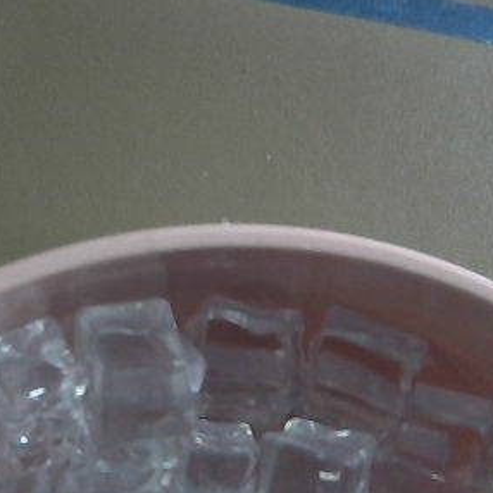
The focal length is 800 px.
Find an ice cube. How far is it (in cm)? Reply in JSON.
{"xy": [361, 366], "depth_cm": 17.4}
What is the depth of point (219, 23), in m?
0.224
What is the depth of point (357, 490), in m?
0.171
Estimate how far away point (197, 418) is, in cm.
17.2
